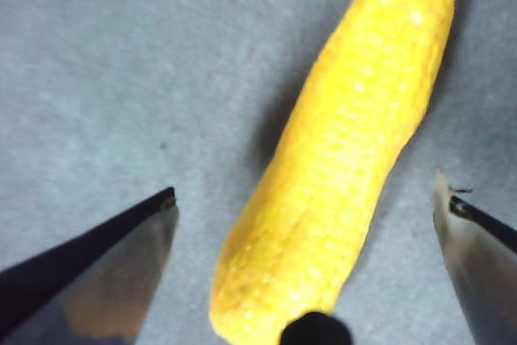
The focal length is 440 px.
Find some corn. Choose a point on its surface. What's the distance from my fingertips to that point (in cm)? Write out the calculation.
Where the fingertips would meet: at (308, 199), depth ≈ 13.4 cm
Corn: at (291, 249), depth ≈ 12.3 cm
Forward = object depth - fingertip depth = 12.3 - 13.4 = -1.1 cm
Right of the fingertips ≈ -0.5 cm
Down from the fingertips ≈ 1.2 cm
Distance = √(forward² + right² + down²) = √((-1.1)² + (-0.5)² + 1.2²) = 1.7 cm
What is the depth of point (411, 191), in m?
0.15
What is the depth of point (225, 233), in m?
0.16
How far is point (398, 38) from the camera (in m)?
0.12
